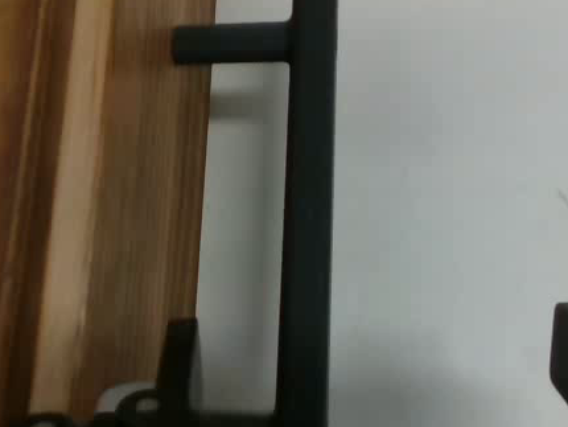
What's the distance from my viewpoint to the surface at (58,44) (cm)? It's 18.3 cm away.
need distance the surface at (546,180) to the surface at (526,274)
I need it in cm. approx 3.5 cm
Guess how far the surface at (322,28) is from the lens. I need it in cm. 25.5 cm, roughly.
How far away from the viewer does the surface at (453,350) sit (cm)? 28.0 cm from the camera.
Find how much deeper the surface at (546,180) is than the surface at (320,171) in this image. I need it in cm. Just about 4.9 cm.
